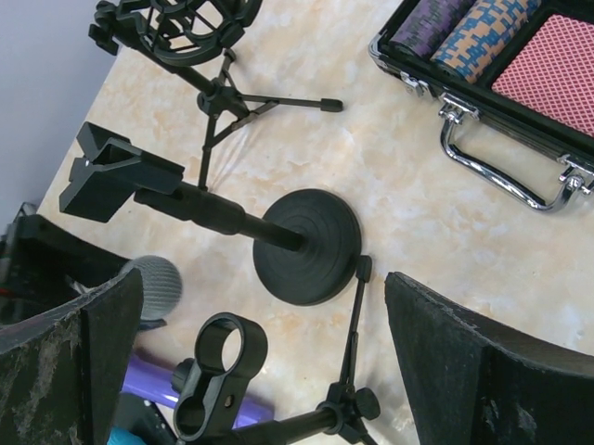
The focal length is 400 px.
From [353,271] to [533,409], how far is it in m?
0.282

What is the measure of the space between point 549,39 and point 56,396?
1.163 feet

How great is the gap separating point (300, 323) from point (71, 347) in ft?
0.947

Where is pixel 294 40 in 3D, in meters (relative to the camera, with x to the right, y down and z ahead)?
(-0.003, -0.207, 0.456)

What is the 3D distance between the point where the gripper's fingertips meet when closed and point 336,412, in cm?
18.3

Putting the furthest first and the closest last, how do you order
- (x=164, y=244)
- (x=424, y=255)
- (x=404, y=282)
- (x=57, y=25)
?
(x=57, y=25), (x=164, y=244), (x=424, y=255), (x=404, y=282)

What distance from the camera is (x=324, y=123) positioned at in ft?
1.336

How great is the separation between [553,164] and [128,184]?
0.284m

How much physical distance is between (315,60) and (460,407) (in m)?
0.405

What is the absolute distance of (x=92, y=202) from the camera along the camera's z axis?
205 millimetres

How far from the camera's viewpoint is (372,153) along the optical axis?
37.1cm

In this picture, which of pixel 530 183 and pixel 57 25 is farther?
pixel 57 25

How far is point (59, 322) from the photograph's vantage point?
90 millimetres

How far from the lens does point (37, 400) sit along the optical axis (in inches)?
3.07

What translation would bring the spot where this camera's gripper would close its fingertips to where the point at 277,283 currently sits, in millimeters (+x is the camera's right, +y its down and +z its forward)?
(-6, 35, 228)

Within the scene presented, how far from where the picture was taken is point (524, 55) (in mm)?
299

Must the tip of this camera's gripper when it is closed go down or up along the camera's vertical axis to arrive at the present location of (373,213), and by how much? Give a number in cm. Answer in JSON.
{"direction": "up", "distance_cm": 2.9}

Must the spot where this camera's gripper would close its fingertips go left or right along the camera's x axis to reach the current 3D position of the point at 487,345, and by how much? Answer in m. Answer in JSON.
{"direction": "right", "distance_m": 0.051}

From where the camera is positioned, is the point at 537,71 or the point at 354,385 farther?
the point at 354,385

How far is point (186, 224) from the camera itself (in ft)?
1.568

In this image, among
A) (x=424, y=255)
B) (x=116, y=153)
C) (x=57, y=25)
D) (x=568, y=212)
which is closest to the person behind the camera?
(x=116, y=153)

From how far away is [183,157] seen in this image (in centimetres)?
51.0

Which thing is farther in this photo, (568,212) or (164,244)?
(164,244)

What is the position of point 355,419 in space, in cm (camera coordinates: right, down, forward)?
(4.2, 14.2, 28.9)

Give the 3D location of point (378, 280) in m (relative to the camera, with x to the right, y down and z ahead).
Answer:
(0.067, 0.049, 0.340)

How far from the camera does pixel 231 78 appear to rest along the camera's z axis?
0.497 meters

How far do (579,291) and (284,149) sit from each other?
11.03 inches
